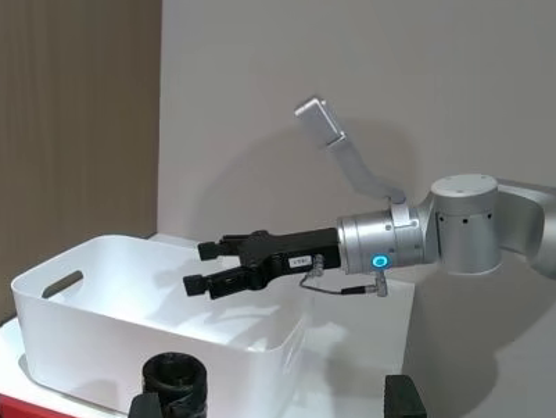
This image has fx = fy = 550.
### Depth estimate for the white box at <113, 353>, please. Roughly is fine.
51 centimetres or so.

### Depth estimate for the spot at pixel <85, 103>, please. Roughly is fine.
78 centimetres or so.

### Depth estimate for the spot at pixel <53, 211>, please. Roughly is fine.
74 centimetres or so.

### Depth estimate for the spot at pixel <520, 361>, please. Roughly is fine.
93 centimetres or so.

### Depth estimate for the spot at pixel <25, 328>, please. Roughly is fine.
54 centimetres or so.

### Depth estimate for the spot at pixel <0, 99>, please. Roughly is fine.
62 centimetres or so.

